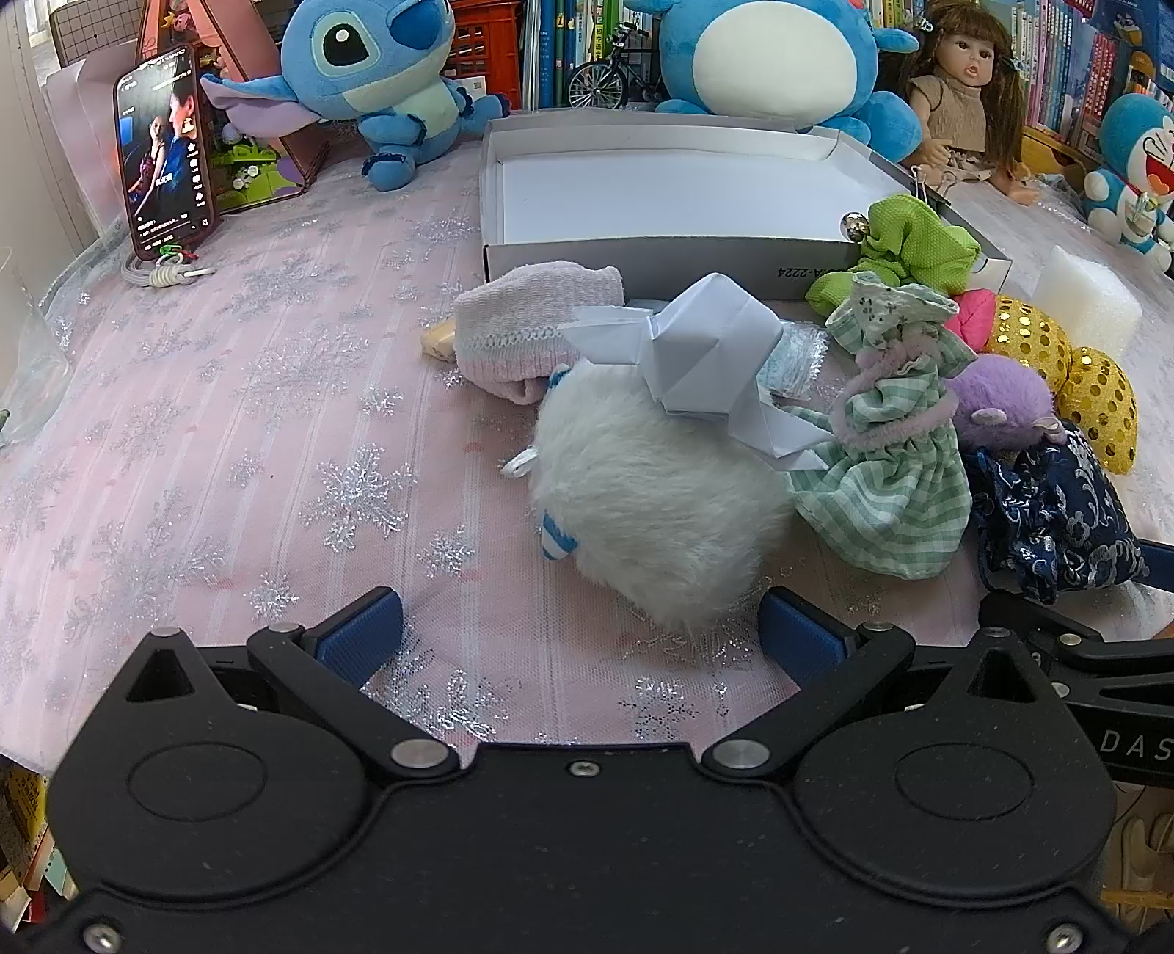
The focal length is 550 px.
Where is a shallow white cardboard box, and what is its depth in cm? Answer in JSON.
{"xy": [670, 200], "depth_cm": 31.4}
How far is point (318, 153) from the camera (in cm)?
38.8
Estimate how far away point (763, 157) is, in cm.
38.2
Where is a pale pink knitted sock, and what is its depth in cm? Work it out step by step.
Location: (511, 346)
Edges: (469, 380), (576, 263)
Apparent size = √((576 − 469)² + (380 − 263)²) = 159 px
Physical size ≈ 5.2 cm
Distance from the camera = focal length × physical size / apparent size = 550 × 5.2 / 159 = 18.0 cm
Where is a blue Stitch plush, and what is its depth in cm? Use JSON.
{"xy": [368, 61], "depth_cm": 27.0}
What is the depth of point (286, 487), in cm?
17.5
